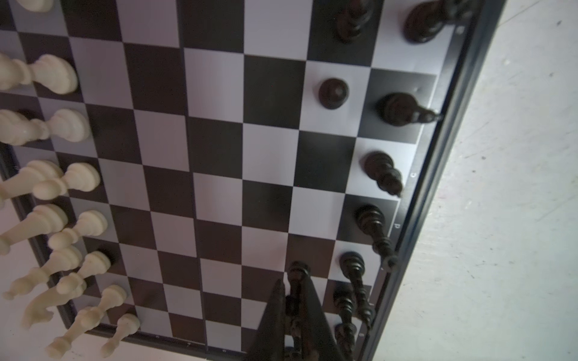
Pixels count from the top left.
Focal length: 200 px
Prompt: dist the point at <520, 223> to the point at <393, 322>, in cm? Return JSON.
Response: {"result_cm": 10.7}

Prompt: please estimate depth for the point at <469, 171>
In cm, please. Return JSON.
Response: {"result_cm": 11.5}

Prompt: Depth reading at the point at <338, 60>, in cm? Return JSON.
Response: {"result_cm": 8.5}

